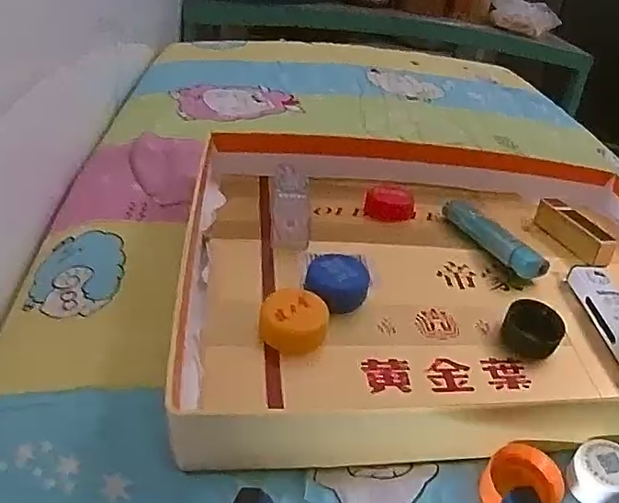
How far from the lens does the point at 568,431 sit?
0.639 feet

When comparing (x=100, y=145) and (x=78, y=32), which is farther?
(x=100, y=145)

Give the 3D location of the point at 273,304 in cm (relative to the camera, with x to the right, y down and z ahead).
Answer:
(-1.6, 2.3, 24.3)

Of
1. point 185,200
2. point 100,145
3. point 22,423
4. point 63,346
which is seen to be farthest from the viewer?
point 100,145

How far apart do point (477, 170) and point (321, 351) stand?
208 mm

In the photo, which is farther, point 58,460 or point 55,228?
point 55,228

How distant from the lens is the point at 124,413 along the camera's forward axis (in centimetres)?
20.6

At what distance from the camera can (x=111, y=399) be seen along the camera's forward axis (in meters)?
0.211

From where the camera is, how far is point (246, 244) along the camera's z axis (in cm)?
29.4

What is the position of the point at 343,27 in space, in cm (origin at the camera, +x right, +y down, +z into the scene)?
(5.0, -42.3, 100.0)

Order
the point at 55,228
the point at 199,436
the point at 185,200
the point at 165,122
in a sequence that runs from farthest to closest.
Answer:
the point at 165,122 → the point at 185,200 → the point at 55,228 → the point at 199,436

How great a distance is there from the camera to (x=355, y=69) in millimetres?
651

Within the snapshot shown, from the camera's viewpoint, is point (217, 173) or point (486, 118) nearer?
point (217, 173)

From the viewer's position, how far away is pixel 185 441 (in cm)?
17.4

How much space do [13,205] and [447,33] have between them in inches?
36.74

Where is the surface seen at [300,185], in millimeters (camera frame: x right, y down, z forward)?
(-5, -37, 321)

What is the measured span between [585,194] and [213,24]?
31.62 inches

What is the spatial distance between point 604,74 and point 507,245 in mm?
2104

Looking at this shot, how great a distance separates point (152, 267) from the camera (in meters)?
0.288

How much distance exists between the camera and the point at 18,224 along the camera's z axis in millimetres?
289

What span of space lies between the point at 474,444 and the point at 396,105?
0.418 metres

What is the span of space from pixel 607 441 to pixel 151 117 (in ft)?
1.405

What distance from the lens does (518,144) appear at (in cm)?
50.3
